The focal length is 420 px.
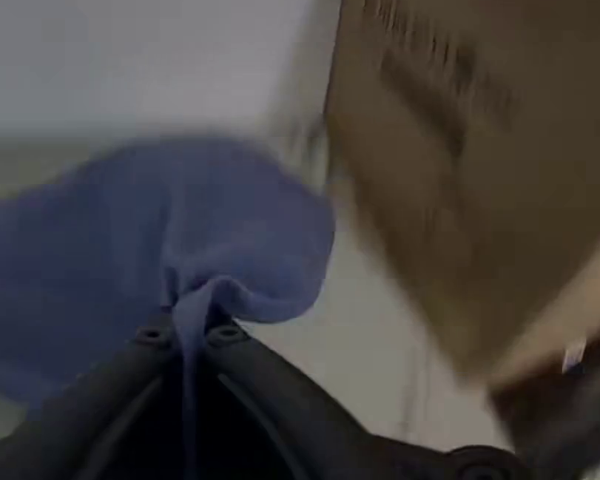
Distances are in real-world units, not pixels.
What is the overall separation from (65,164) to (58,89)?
14.9 centimetres

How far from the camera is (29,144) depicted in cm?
63.6

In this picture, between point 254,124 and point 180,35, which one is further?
point 254,124

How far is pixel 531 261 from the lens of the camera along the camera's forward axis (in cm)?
37.3

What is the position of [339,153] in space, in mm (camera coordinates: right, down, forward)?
(74, -154, 764)

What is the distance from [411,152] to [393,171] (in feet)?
0.186

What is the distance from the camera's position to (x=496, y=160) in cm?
40.3

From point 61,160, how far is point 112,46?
220 millimetres

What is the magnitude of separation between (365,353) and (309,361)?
0.065 metres

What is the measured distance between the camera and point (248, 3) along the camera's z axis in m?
0.626

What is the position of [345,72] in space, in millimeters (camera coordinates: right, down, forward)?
(91, -288, 707)

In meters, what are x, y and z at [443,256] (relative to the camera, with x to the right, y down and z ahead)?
(0.176, 0.025, 0.508)

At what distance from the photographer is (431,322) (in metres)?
0.527

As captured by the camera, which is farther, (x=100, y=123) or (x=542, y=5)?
(x=100, y=123)

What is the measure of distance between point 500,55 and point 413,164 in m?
0.206

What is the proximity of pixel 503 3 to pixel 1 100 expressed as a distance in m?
0.793

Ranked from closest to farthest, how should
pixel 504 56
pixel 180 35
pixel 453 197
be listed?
pixel 504 56, pixel 453 197, pixel 180 35

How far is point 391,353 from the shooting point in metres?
0.485

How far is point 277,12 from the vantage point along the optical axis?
0.654m

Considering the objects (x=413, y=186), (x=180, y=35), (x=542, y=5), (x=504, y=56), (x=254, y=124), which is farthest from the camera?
(x=254, y=124)

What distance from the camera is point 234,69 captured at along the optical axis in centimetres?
70.9

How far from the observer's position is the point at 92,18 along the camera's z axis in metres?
0.554
